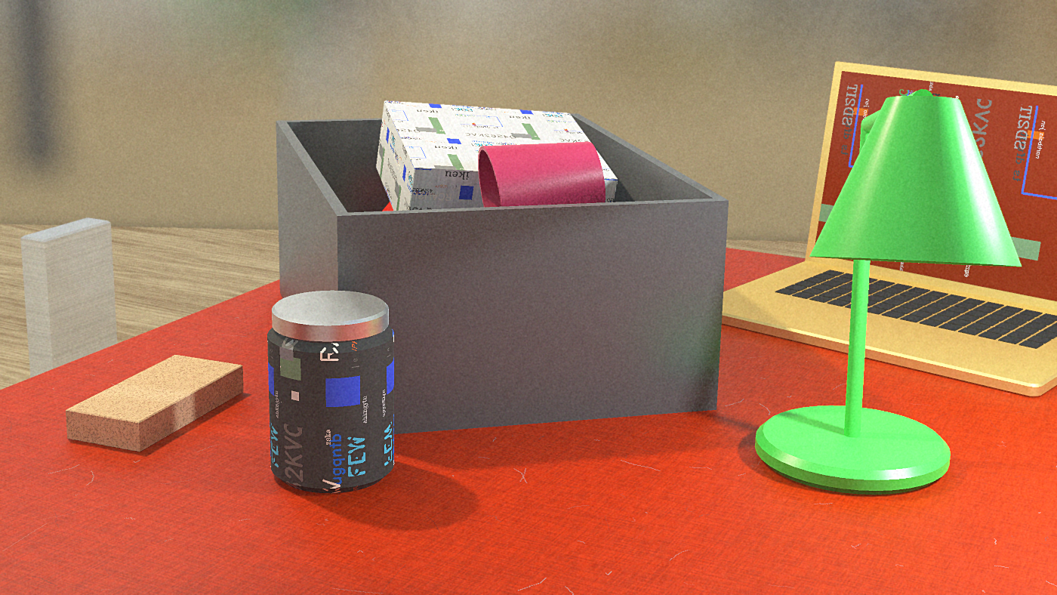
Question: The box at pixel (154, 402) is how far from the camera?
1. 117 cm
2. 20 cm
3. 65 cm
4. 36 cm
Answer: 1

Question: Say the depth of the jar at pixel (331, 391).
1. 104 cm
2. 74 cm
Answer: 1

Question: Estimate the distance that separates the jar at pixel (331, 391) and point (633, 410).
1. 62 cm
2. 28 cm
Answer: 2

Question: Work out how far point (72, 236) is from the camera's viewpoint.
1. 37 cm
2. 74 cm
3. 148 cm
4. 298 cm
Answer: 4

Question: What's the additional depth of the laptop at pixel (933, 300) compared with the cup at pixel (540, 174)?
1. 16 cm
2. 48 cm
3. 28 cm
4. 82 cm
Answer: 3

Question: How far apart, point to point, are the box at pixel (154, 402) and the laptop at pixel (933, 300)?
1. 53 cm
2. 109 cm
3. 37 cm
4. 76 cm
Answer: 4

